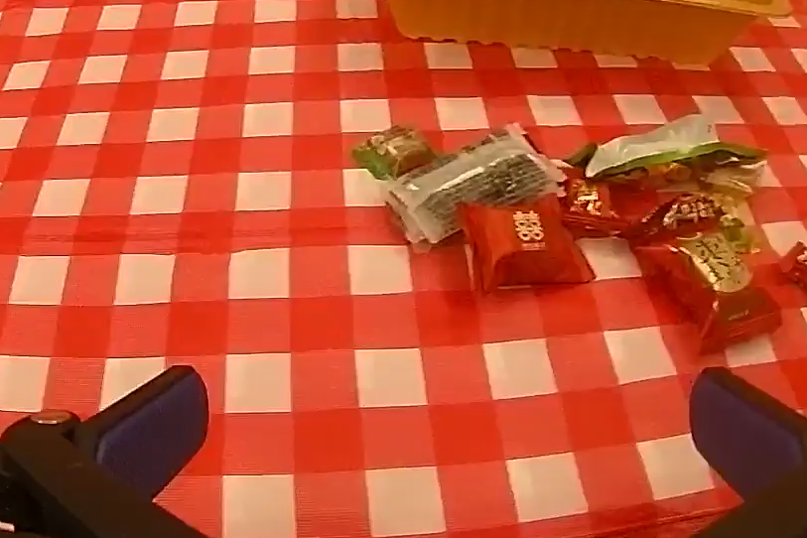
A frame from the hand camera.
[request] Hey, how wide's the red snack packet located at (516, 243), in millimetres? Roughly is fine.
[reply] ~36 millimeters
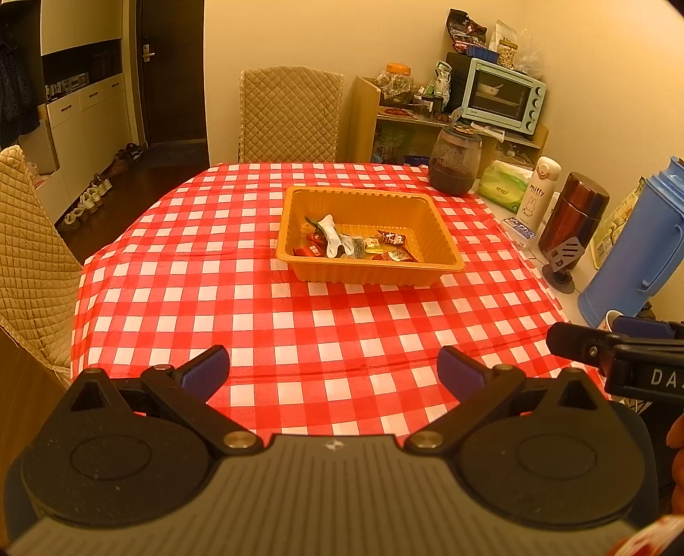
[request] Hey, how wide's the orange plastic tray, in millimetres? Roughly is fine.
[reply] ~273 millimeters
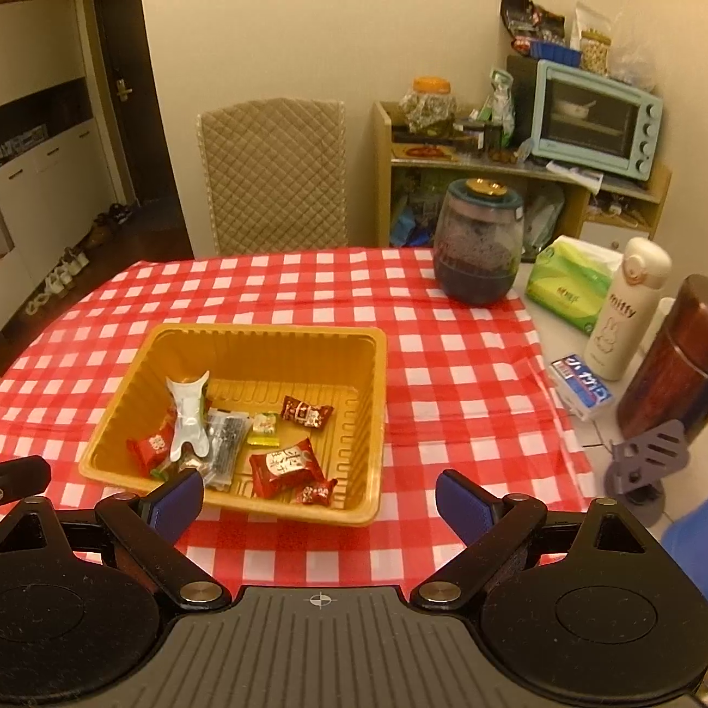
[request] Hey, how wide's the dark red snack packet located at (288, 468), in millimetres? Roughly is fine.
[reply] ~36 millimeters
